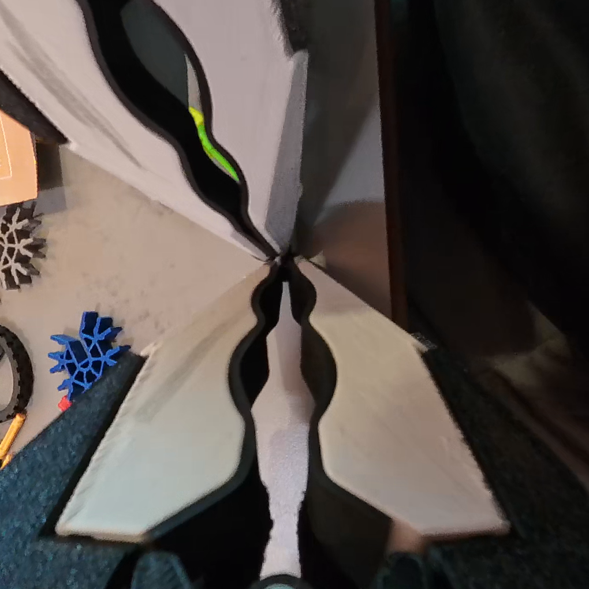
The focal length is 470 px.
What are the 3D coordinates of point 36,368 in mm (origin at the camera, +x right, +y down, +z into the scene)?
(-111, 33, 198)

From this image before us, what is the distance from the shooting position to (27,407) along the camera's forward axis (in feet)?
0.658

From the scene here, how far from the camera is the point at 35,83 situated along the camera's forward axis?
0.099 metres

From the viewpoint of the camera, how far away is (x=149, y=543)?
0.199 ft

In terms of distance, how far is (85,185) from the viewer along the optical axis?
0.185 metres

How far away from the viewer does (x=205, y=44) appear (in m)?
0.092

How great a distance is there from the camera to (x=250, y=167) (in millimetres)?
113

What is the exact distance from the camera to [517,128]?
0.132 m

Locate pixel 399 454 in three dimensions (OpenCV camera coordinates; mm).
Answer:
(17, 26, 73)

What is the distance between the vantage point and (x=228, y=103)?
101mm

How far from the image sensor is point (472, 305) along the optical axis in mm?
230

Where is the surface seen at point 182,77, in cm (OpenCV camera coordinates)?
(-3.7, -7.1, 15.6)
